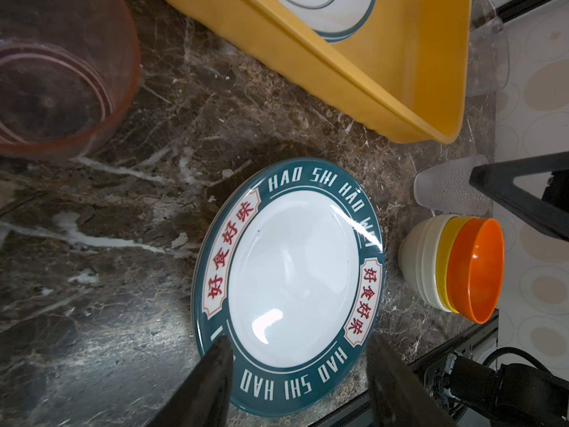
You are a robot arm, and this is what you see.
[request] Moving straight from the camera at a steady speed, which of the pinkish cup at (34, 85) or the greyish cup at (448, 192) would be reached later?
[reply] the greyish cup
[request] Which way does the pinkish cup at (34, 85) travel if it's shoved inward, toward the photo's middle, left or right?
[reply] right
[request] In a mirror-image copy of the picture, is the pinkish cup at (34, 85) farther right than the greyish cup at (448, 192)?
[reply] yes
[request] If the gripper traveled in a straight line from the camera to each object, which trip would be longer, the pinkish cup at (34, 85) or the greyish cup at (448, 192)?
[reply] the greyish cup
